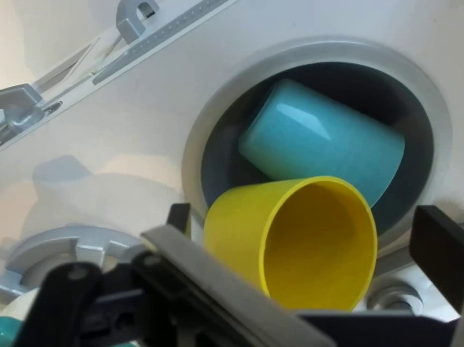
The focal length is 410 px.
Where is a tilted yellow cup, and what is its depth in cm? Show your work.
Location: (237, 224)
Opposite edges: (204, 243), (377, 243)
Span in the image = 377 - 204 = 173 px
Real span ~ 9.8 cm
Depth = focal length * real span / span in the image = 410 * 9.8 / 173 = 23.2 cm
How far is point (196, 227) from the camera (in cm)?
27.5
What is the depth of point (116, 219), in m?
0.269
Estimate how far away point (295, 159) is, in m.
0.247
